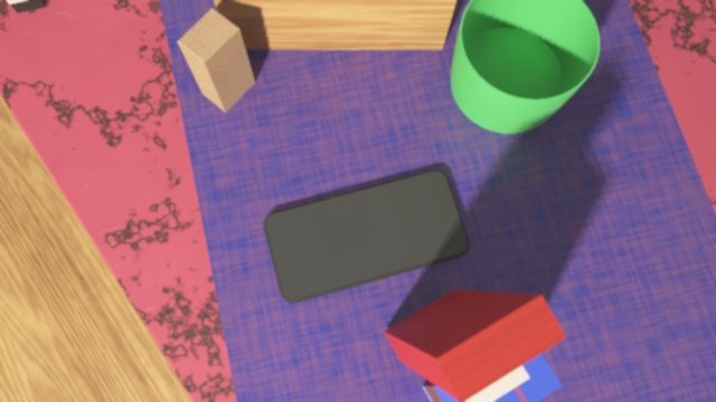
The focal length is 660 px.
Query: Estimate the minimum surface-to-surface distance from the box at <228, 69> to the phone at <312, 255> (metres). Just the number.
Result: 0.095
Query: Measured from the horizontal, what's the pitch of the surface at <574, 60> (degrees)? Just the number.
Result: 86
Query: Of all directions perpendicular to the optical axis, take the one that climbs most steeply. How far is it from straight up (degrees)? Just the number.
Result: 74
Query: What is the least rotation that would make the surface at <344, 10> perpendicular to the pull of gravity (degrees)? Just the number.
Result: 90
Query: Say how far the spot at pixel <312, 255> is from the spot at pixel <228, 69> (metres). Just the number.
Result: 0.152
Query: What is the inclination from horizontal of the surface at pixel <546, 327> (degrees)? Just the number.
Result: 10
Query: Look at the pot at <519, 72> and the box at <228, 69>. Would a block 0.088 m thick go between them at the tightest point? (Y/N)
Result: Y
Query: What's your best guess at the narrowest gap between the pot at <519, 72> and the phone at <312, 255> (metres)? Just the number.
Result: 0.052
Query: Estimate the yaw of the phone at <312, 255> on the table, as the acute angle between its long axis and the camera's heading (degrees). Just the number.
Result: 70
